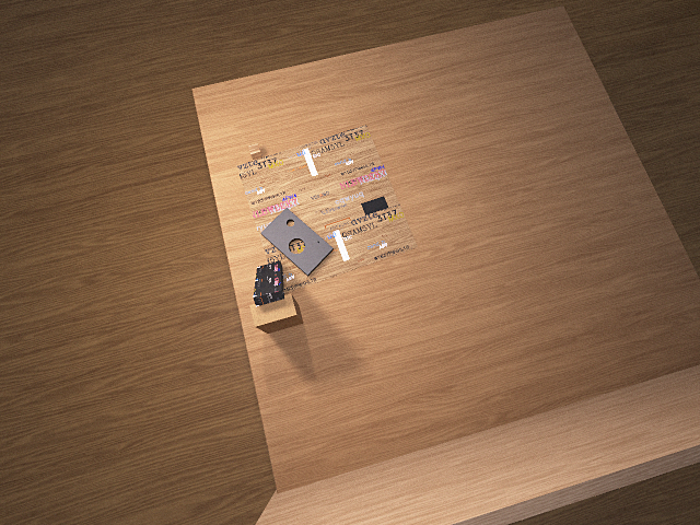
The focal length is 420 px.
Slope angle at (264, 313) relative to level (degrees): 0
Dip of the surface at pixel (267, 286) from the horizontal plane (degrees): 56
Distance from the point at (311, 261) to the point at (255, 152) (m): 0.360
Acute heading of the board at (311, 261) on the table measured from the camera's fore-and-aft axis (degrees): 50
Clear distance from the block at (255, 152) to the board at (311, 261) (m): 0.183
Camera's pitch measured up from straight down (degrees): 15
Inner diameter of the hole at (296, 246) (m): 0.045
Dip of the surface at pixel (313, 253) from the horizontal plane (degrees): 0
